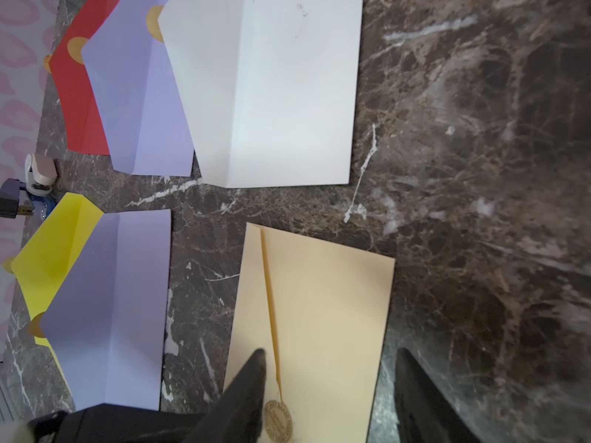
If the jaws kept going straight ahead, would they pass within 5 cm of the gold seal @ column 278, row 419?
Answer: no
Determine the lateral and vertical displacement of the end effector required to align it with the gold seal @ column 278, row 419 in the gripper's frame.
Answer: 33 mm left, 88 mm down
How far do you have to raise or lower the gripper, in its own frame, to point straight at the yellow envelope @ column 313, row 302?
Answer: 22 mm down
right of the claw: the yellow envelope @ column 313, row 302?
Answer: no
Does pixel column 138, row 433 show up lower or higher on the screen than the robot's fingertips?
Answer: lower
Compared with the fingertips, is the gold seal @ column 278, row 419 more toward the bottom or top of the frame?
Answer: bottom
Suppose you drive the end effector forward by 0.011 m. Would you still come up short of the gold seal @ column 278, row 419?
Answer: yes
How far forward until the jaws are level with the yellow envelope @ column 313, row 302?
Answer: ~54 mm
